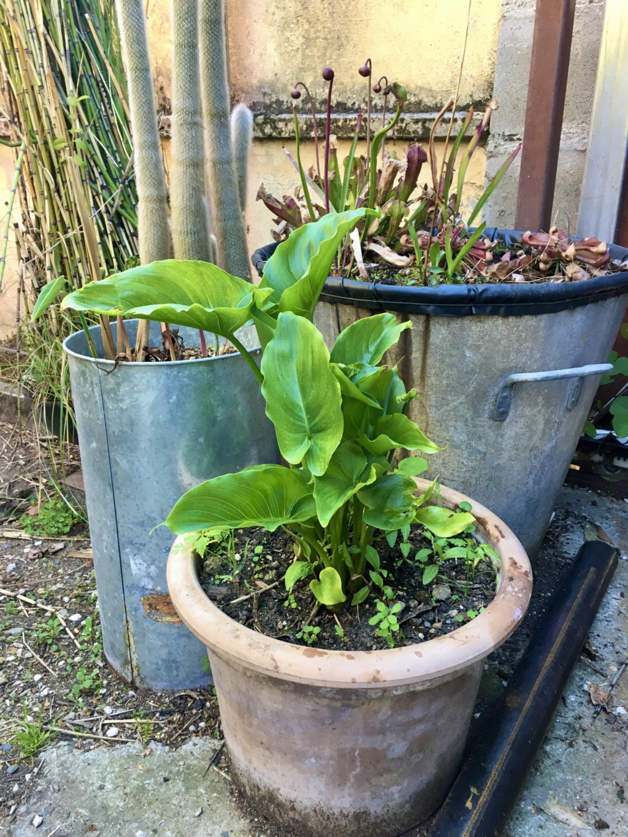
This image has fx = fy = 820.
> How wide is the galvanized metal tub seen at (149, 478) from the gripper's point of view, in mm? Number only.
260
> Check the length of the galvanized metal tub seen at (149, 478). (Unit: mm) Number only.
474
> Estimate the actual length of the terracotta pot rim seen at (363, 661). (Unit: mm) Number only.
338
